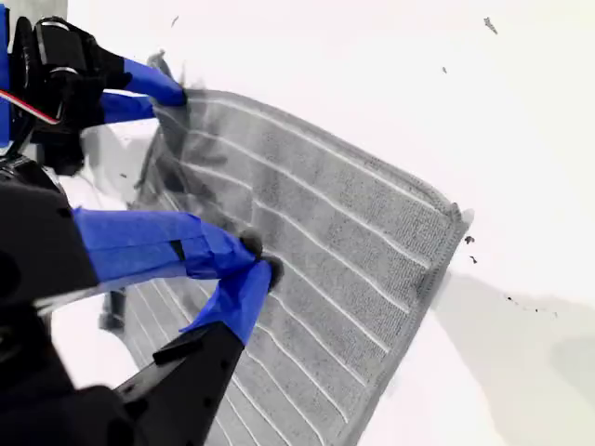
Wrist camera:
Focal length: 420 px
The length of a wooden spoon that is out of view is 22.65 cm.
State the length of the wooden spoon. The wooden spoon is 22.65 cm long.
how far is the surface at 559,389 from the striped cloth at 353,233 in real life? 0.109 m
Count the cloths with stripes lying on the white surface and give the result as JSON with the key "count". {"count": 1}
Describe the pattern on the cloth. The cloth is grey with thin, pale, roughly parallel stripes running across it.
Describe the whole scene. A grey striped cloth lies on a white surface that has a few small dark marks on it. Two black robotic grippers with blue-covered fingertips reach in from the left and are at the cloth.
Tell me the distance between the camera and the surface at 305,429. 0.246 m
